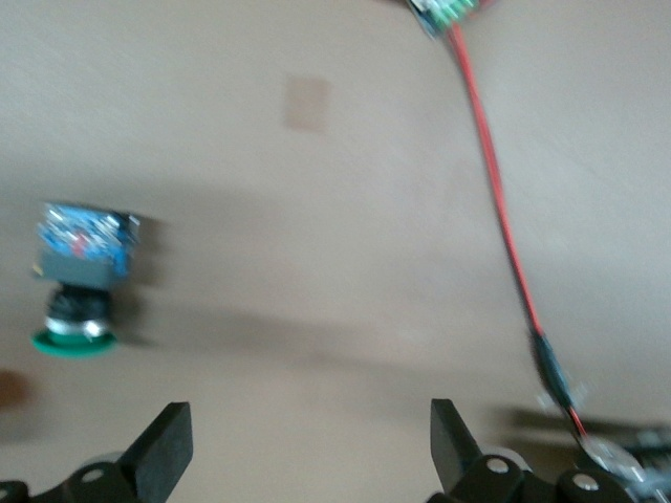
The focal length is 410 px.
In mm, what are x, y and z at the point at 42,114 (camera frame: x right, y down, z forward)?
(-158, -76, 215)

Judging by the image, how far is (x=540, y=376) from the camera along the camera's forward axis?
26.8 cm

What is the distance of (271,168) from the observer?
0.23m

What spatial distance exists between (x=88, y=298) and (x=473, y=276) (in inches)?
8.63

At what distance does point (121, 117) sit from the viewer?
0.718 feet

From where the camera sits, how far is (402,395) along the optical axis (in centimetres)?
26.2

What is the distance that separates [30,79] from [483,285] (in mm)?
279

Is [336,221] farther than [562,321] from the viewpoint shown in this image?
No

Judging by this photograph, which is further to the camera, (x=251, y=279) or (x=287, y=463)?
(x=287, y=463)

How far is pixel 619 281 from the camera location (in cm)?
26.1

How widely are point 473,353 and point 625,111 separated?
17.4cm

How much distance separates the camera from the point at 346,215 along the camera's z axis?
0.24 m

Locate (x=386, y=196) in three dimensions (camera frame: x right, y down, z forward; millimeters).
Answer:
(28, -35, 239)

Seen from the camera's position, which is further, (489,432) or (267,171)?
(489,432)

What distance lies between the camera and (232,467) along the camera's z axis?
261 mm

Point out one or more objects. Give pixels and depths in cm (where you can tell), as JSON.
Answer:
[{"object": "red wire", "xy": [503, 210]}, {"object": "green-capped button", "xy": [79, 283], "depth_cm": 20.7}]

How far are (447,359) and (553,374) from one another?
7.1 cm

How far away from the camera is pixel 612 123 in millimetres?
243
